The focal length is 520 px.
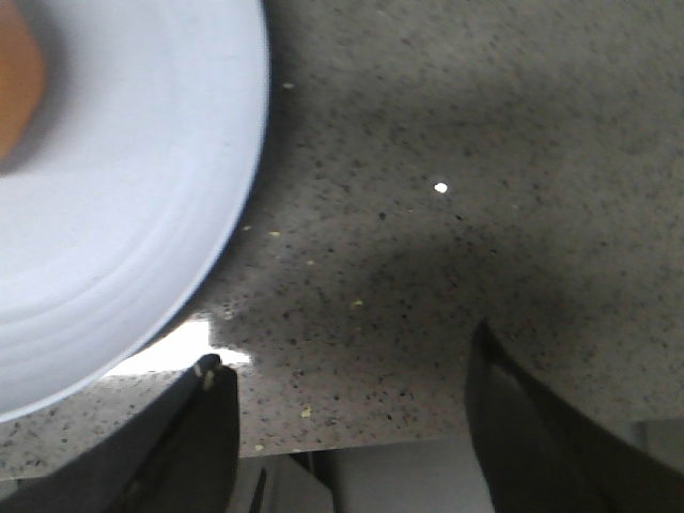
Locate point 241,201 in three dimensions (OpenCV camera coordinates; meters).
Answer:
(-0.034, -0.015, 0.182)

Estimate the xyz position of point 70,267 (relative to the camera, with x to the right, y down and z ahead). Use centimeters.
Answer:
(-10.5, 0.9, 20.7)

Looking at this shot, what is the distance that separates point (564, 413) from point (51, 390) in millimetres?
165

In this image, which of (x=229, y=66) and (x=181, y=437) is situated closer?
(x=181, y=437)

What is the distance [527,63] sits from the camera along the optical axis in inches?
8.60

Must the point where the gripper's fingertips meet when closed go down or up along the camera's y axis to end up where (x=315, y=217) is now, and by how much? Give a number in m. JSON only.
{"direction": "up", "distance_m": 0.043}

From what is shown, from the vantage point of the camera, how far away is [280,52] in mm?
214

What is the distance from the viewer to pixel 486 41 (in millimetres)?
218

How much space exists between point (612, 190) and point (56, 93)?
227 mm

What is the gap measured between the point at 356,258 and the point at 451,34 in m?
0.100

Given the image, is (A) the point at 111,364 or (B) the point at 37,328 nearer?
(A) the point at 111,364

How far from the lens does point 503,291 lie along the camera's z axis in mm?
215

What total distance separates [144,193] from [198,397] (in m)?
0.133

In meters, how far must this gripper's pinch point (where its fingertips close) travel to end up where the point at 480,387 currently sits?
0.028

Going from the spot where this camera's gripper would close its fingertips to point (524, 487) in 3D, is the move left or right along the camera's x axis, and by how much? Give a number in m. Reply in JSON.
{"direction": "right", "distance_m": 0.027}

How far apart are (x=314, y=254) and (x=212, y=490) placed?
0.122 meters

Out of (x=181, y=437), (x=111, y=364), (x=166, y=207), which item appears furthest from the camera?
(x=166, y=207)

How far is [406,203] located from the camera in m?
0.214

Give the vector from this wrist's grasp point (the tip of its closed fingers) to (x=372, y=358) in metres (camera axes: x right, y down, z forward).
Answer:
(0.011, 0.014, 0.096)

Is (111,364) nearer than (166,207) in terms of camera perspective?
Yes

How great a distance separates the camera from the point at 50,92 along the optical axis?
20.8cm

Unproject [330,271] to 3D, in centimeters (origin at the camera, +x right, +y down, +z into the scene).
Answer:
(-0.3, 1.1, 21.2)

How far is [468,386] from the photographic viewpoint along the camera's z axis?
0.373 feet

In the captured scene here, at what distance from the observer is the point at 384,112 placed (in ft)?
0.704

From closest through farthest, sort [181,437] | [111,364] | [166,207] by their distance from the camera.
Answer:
1. [181,437]
2. [111,364]
3. [166,207]

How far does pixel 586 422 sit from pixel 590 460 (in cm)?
1.2

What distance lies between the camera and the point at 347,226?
213mm
